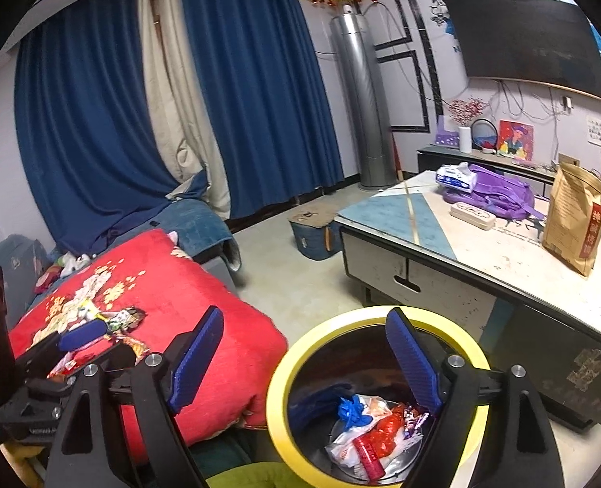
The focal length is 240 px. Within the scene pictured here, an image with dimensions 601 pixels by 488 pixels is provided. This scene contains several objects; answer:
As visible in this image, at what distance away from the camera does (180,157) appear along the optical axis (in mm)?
1485

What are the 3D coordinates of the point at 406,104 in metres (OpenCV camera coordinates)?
(0.973, -1.295, 1.827)

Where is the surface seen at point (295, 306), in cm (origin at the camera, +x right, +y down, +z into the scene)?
(-2.2, 29.5, 111.7)

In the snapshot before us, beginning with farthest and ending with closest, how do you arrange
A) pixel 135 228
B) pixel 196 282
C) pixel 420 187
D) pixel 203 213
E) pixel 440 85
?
1. pixel 440 85
2. pixel 135 228
3. pixel 203 213
4. pixel 420 187
5. pixel 196 282

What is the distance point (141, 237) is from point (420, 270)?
865 millimetres

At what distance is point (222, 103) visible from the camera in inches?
61.63

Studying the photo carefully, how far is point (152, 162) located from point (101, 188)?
44.1 centimetres

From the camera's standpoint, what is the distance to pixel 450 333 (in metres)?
0.259

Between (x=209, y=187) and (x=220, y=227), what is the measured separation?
0.703 metres

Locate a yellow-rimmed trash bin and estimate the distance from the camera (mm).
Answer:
[285, 399], 250 mm

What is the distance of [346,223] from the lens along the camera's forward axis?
31.86 inches

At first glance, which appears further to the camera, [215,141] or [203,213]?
[215,141]

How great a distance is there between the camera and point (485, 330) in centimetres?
47.0

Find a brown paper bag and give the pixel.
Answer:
[573,220]

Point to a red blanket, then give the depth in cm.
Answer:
[156, 288], 39.1 cm

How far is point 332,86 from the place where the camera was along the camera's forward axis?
1.986 meters

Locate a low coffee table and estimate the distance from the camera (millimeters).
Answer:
(486, 244), 510 millimeters

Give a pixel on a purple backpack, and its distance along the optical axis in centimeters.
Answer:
(494,193), 64.3 centimeters

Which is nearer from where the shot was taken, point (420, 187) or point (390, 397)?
point (390, 397)

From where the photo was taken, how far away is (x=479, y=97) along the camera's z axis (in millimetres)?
1212

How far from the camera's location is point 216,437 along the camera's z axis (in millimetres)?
243

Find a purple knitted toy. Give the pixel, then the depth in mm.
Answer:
(116,320), 299 mm

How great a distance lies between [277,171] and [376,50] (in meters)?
1.569
